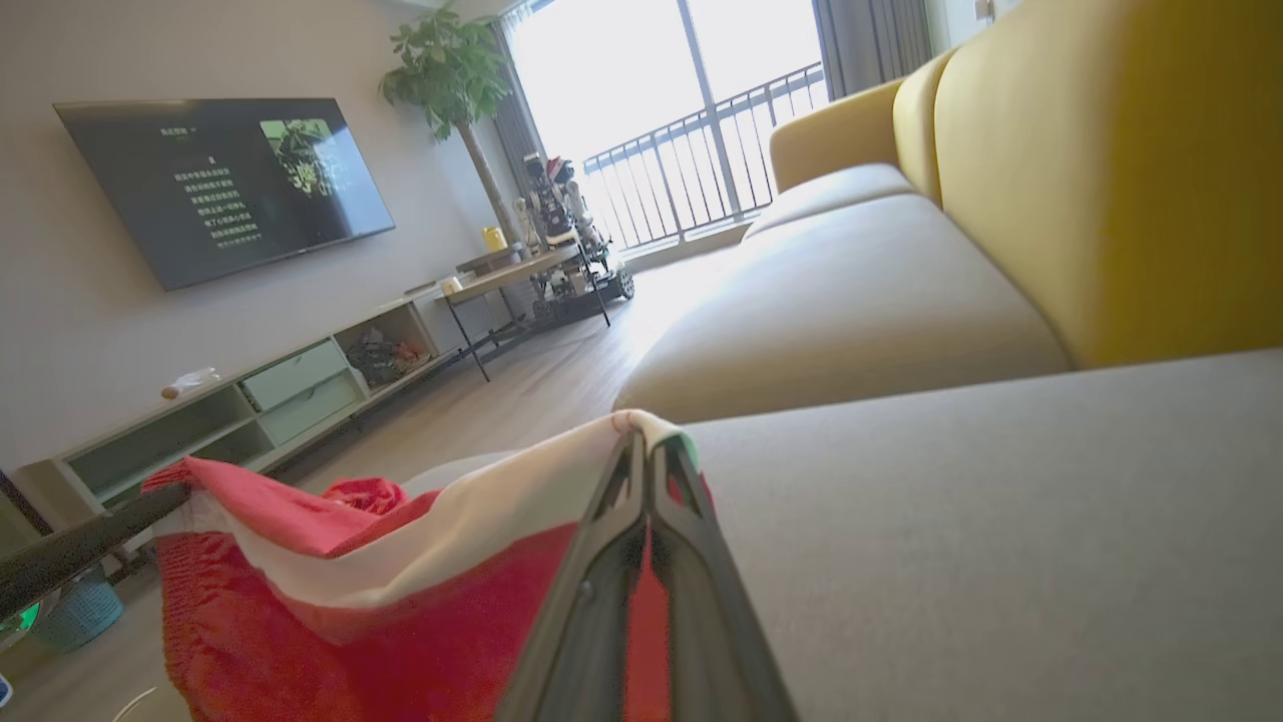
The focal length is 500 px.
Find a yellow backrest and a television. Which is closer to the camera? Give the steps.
Yellow backrest: at (1111, 96), depth ≈ 40.2 cm
Television: at (234, 176), depth ≈ 219.6 cm
Comparison: 40.2 < 219.6
Closer to the camera: yellow backrest
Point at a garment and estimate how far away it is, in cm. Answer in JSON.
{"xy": [349, 613], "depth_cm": 16.4}
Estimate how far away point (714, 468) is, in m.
0.386
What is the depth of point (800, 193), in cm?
215.0
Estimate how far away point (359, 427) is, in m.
2.514
